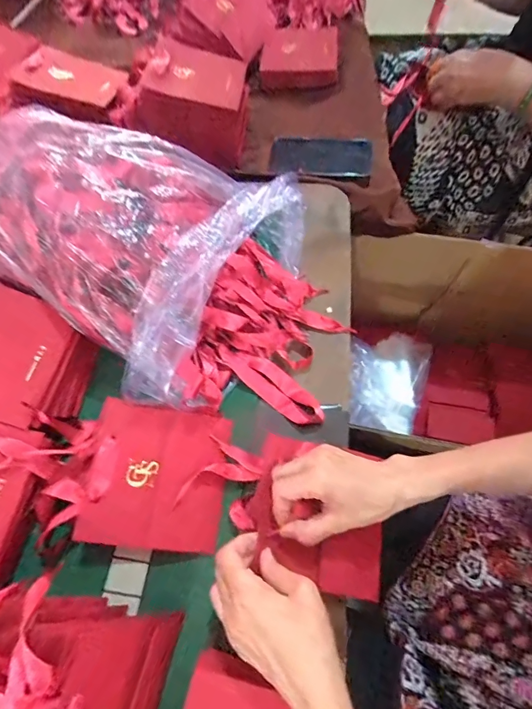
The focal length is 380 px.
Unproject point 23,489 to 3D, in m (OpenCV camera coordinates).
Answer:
(-0.245, 0.137, 0.385)

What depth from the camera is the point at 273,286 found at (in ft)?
1.602

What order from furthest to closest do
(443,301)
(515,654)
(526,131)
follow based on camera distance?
(443,301), (526,131), (515,654)

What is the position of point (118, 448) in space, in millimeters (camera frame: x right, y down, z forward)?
(-158, 101, 408)

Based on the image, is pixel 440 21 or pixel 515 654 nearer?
pixel 515 654

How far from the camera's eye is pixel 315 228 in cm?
55.4

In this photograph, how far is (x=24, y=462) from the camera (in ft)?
1.267

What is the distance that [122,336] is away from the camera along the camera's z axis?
42.1 cm

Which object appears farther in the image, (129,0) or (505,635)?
(129,0)

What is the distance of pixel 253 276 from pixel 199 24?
21.09 inches

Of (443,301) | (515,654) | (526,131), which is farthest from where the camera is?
(443,301)

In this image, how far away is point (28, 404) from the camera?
0.398 metres

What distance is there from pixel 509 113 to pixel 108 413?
0.763m

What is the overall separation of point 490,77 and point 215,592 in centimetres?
79.6

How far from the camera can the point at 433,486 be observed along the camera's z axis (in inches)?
13.84

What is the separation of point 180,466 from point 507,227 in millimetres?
827

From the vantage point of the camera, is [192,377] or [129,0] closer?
[192,377]

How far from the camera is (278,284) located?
49.0 cm

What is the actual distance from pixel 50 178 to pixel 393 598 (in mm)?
619

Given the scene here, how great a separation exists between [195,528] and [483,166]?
0.780 meters

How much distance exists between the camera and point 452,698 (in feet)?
1.255

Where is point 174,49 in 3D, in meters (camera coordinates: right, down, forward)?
(-0.135, -0.448, 0.559)

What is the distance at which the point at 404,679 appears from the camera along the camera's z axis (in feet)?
1.307
